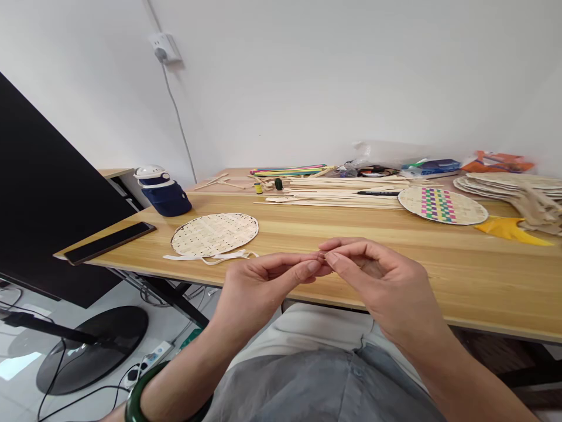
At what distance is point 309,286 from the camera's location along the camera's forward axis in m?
0.285

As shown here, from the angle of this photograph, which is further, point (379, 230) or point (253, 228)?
point (253, 228)

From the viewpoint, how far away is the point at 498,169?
57.9 centimetres

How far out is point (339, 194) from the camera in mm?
552

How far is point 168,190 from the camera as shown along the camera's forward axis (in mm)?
516

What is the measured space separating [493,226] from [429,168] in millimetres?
349

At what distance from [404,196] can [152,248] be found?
650 millimetres

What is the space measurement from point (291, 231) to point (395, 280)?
0.287 metres

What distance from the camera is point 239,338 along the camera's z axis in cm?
14.8

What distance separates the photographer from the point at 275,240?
1.319 feet

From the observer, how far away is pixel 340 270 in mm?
160

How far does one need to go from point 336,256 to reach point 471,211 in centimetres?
48.4

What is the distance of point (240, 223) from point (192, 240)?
118 mm

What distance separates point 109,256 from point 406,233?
0.650 m

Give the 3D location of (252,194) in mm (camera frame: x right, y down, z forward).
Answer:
(-101, -81, 671)

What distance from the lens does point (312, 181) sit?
618 mm

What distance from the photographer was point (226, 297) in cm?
16.3

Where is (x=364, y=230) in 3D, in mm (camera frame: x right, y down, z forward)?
(186, 57, 401)

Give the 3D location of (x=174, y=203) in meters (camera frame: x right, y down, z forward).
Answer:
(-0.303, -0.030, 0.541)
